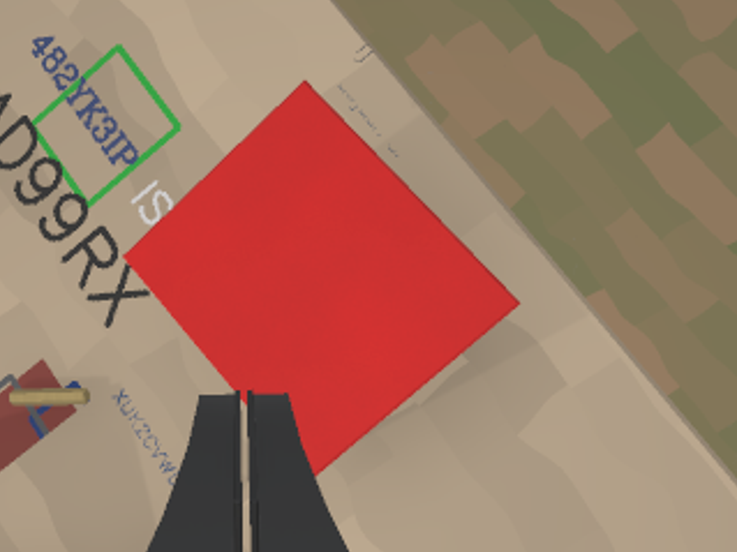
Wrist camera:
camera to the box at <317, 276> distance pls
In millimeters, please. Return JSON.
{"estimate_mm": 176}
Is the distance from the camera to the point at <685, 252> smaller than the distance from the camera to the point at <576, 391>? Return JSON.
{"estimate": false}
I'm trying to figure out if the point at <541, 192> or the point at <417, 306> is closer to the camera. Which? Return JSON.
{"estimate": "point at <417, 306>"}
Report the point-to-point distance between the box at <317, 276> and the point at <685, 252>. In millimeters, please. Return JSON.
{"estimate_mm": 1080}
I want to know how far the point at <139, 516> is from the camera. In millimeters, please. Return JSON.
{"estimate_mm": 254}
